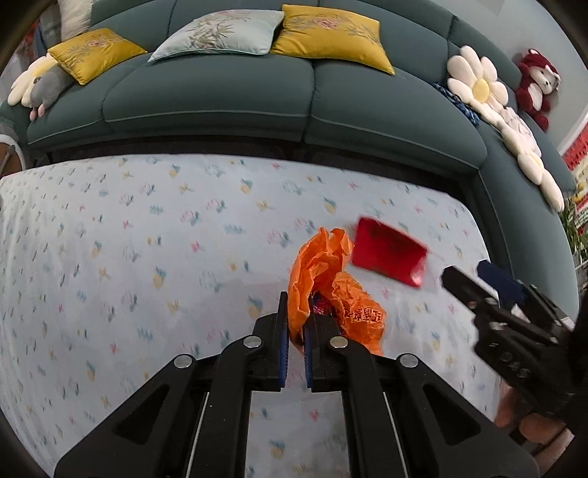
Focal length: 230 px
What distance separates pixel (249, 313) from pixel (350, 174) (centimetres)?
Roughly 21.0 centimetres
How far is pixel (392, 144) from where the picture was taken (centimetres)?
Roughly 61.1 centimetres
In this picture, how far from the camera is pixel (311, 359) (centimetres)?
Roughly 7.1 centimetres
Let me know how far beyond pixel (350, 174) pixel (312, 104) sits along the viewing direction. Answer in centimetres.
Roughly 25.9 centimetres
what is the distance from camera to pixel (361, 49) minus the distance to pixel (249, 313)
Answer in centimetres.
Roughly 34.7 centimetres
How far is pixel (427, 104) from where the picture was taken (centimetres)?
Roughly 56.1 centimetres
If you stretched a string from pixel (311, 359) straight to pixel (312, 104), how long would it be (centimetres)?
Roughly 62.3 centimetres
